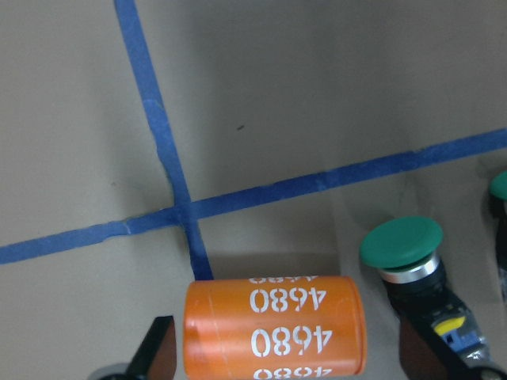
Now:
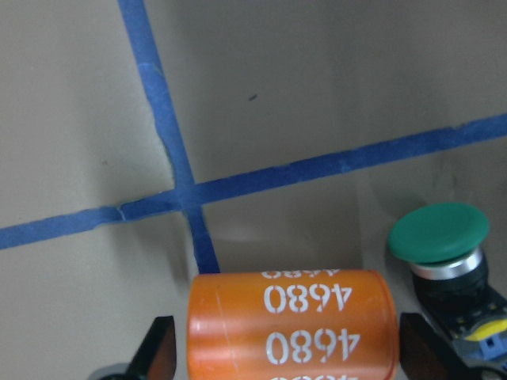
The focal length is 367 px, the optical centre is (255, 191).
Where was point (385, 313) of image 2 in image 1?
[354, 312]
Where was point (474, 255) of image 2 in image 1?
[432, 261]
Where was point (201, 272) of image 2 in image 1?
[197, 279]
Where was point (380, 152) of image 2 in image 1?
[352, 173]
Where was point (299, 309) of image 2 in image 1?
[280, 309]
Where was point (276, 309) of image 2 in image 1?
[260, 309]
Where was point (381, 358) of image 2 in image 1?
[351, 351]
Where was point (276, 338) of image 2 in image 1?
[259, 334]
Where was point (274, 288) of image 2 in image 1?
[259, 291]
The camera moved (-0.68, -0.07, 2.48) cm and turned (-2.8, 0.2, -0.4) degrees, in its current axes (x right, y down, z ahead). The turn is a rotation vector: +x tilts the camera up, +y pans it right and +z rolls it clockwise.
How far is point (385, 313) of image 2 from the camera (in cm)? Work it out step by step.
Same point in image 1: (354, 312)
Lens distortion: small
Without the rotation = (354, 312) rotated by (2.8, -0.2, 0.4) degrees = (350, 293)
Parallax in x = 350 - 385 = -35 px
Pixels from centre = 350 - 255 = 95 px
Depth = (focal length · move right - pixels from centre · move ahead) / parallax = (367 · (-0.68) - 95 · 2.48) / (-35) = (-249.56 - 235.6) / (-35) = -485.16 / (-35) = 13.9 cm
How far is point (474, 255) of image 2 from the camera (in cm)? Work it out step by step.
Same point in image 1: (432, 261)
Lens distortion: small
Without the rotation = (432, 261) rotated by (2.8, -0.2, 0.4) degrees = (429, 244)
Parallax in x = 429 - 474 = -45 px
Pixels from centre = 429 - 255 = 174 px
Depth = (focal length · move right - pixels from centre · move ahead) / parallax = (367 · (-0.68) - 174 · 2.48) / (-45) = (-249.56 - 431.52) / (-45) = -681.08 / (-45) = 15.1 cm
